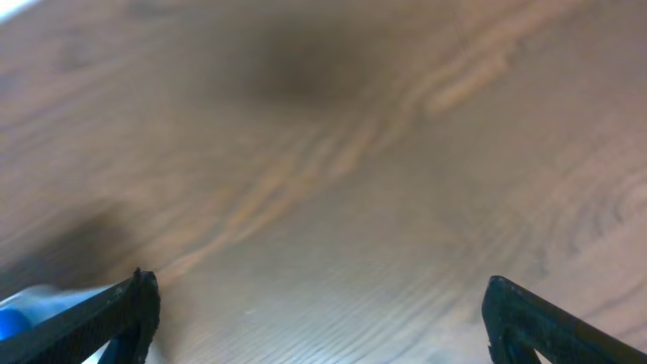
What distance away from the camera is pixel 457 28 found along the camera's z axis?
1.090 feet

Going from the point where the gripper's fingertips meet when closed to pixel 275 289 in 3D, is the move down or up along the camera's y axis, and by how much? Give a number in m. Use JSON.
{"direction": "down", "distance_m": 0.066}

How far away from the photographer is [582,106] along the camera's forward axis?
0.315m

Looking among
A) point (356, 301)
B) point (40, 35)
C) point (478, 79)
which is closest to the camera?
point (356, 301)

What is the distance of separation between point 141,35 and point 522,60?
395 millimetres

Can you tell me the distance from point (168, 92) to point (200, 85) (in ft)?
0.113

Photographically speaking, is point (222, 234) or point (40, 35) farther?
point (40, 35)

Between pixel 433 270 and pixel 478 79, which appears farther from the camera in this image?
pixel 478 79

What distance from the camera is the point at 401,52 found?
0.331 meters

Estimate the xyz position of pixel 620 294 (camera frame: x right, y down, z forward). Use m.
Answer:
(0.267, 0.102, 0.289)

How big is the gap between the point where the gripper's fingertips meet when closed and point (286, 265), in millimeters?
217

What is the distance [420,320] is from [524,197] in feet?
0.490

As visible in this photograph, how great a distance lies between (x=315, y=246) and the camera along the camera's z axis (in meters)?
0.306

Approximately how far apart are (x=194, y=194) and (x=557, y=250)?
0.344 meters

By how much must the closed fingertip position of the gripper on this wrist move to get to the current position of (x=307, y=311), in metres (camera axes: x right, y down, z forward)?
(-0.011, 0.085, 0.203)

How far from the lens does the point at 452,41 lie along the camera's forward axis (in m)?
0.330

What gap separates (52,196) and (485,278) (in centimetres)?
42.6

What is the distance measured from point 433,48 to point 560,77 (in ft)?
0.418

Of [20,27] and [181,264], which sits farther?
[20,27]

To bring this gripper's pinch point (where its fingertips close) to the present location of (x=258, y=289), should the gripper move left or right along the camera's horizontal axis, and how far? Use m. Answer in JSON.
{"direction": "left", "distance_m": 0.057}

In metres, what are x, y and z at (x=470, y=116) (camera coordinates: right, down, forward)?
(0.146, -0.062, 0.318)

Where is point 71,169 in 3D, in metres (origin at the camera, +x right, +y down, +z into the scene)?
(-0.252, -0.011, 0.328)

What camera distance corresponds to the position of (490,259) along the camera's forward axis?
0.298 m

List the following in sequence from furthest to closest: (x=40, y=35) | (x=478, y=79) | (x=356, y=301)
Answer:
1. (x=40, y=35)
2. (x=478, y=79)
3. (x=356, y=301)

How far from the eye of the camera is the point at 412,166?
314mm

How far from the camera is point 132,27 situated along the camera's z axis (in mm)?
348

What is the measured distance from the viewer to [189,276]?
0.308 meters
